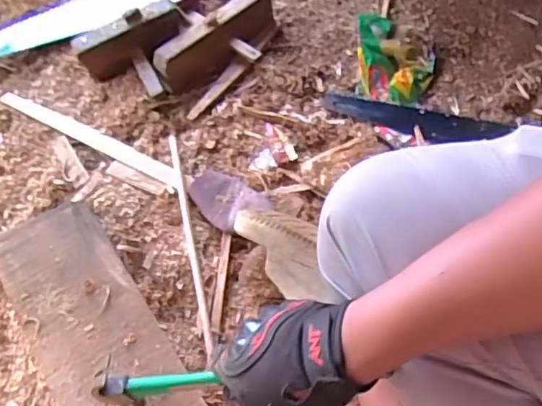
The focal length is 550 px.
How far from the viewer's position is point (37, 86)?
0.781m

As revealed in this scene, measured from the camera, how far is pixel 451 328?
0.356m

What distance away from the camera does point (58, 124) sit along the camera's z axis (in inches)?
29.49

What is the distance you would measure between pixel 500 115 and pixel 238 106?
1.145 feet

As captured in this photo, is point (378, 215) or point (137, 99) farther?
point (137, 99)

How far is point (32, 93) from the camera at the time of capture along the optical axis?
30.57 inches

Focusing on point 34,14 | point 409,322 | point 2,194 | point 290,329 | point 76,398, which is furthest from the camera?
point 34,14

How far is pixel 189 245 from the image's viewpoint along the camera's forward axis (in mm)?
658

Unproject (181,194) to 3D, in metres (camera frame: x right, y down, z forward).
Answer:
(-0.113, -0.010, 0.693)

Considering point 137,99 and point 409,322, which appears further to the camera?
point 137,99

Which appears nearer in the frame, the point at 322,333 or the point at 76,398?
the point at 322,333

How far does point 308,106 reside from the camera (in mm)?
755

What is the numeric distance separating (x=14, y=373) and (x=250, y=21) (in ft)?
1.783

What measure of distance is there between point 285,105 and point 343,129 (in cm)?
8.7

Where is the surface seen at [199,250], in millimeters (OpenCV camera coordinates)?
(-86, 58, 661)

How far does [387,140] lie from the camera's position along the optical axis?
71.1cm

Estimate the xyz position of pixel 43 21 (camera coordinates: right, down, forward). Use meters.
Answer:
(-0.339, -0.270, 0.829)

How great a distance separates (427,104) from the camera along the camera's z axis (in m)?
0.742

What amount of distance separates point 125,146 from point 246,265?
0.236 m

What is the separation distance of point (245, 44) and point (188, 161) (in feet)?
0.608

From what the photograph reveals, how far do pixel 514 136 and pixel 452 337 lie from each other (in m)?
0.198

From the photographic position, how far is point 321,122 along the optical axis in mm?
734

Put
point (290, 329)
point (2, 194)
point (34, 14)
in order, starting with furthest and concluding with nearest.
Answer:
point (34, 14) > point (2, 194) > point (290, 329)
